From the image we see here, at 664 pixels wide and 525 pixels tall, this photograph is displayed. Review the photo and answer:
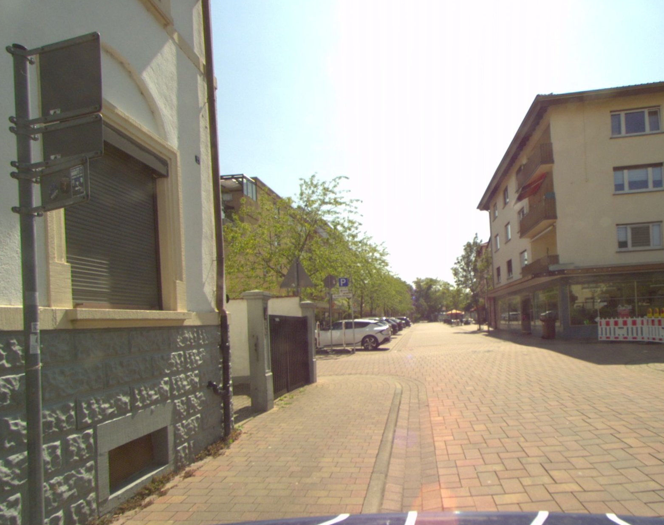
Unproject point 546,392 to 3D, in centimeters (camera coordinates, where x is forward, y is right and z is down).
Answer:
(656, 415, 248)

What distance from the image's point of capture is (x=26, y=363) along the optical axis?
2.80 meters

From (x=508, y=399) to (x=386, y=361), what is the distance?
7249mm

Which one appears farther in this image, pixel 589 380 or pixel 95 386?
pixel 589 380

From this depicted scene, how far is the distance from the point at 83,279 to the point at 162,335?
2.52ft

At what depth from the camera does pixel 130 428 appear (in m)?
3.49

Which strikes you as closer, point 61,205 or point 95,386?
point 61,205

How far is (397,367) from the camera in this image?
11.8 metres

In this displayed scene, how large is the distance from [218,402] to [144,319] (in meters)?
1.34

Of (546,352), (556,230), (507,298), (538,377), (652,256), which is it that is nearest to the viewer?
(538,377)

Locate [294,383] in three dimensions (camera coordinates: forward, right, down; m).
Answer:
(8.11, -0.71, 2.53)

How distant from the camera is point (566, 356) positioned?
36.8ft

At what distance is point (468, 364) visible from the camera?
439 inches

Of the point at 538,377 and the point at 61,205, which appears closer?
the point at 61,205

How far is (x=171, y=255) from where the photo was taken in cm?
447

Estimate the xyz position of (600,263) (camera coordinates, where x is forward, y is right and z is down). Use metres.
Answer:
(16.88, 13.20, -0.09)

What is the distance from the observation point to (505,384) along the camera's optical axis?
7.75 metres

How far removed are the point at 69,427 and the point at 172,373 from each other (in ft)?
3.87

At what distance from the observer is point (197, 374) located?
4556 mm

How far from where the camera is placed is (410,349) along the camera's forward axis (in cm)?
1882

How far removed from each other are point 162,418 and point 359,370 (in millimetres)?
8555

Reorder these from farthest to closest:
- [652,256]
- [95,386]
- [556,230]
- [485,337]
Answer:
[485,337]
[556,230]
[652,256]
[95,386]

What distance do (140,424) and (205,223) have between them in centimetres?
240
